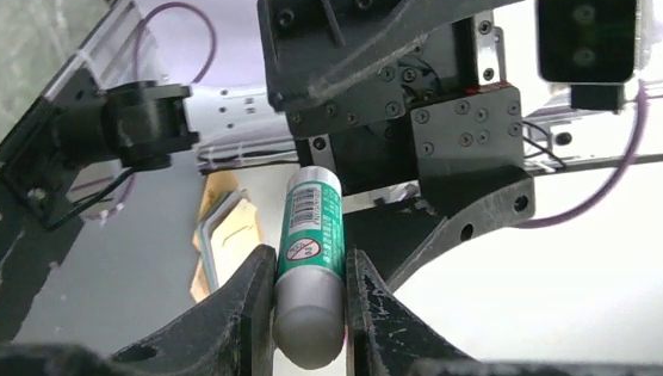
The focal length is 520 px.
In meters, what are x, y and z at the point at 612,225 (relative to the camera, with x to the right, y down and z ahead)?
(0.738, 0.097, 1.337)

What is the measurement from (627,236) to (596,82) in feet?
4.414

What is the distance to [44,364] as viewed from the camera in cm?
3.4

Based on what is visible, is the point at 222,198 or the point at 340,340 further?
the point at 222,198

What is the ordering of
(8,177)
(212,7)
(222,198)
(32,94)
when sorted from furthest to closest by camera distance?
(222,198)
(212,7)
(32,94)
(8,177)

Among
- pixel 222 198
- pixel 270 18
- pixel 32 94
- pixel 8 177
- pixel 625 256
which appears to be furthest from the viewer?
pixel 625 256

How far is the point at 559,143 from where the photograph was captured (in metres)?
0.835

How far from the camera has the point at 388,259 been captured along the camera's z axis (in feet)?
0.600

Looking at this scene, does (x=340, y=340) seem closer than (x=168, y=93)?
Yes

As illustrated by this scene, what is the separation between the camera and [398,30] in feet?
0.536

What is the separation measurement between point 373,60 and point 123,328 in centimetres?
58.0

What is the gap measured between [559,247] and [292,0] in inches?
54.76

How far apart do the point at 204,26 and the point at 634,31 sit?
68.2 cm

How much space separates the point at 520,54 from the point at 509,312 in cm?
149.2

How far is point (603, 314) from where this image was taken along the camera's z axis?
1.658m

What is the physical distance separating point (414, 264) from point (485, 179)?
6.6 centimetres

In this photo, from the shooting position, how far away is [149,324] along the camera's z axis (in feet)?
2.238

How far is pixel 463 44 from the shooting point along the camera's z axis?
22.6cm

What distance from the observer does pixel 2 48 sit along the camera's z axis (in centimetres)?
50.4

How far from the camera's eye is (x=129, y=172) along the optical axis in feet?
1.754

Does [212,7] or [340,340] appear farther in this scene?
[212,7]

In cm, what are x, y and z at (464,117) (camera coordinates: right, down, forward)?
(5.8, -3.1, 22.4)

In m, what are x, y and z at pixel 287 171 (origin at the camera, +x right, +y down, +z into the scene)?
(-0.101, -0.039, 1.206)
